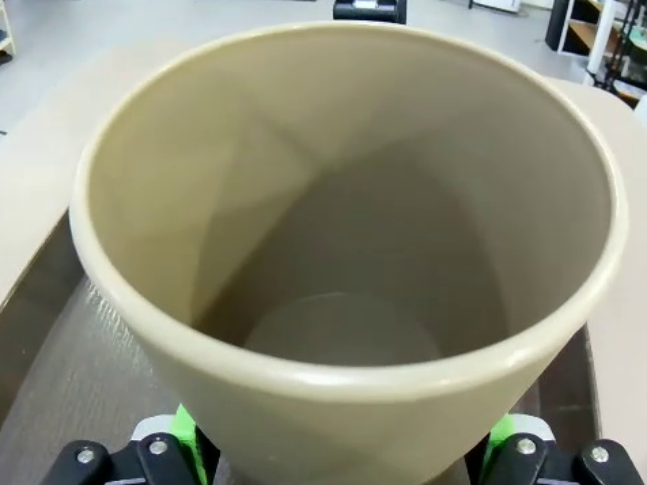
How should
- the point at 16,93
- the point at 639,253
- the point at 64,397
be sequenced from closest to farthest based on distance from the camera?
1. the point at 64,397
2. the point at 639,253
3. the point at 16,93

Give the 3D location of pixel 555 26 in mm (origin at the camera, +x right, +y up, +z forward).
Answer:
(1453, 1353, 2644)

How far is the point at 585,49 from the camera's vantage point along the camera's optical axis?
2604 millimetres

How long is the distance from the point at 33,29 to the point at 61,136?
357.6cm

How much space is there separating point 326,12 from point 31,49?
199.1 centimetres

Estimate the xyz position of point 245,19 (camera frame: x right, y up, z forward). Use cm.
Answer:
(-49.3, 139.2, 283.9)

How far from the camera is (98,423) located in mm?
201

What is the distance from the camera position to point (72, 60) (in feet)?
8.26

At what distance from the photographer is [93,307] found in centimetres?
24.7

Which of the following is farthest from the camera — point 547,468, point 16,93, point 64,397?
point 16,93

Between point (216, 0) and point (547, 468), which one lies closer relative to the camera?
point (547, 468)

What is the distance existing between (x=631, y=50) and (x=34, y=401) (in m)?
2.52

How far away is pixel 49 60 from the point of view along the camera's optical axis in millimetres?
2545

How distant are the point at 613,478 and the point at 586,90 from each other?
1.573ft

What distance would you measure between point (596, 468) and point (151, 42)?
565 millimetres

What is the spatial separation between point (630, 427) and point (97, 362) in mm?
270

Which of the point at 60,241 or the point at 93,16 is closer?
the point at 60,241

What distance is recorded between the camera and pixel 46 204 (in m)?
0.31

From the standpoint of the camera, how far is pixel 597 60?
2218 millimetres

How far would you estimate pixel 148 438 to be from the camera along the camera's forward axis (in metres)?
0.10

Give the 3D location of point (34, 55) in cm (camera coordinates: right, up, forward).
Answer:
(-186.4, 119.7, 262.7)

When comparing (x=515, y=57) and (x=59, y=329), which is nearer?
(x=59, y=329)

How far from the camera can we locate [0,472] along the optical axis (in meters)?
0.18
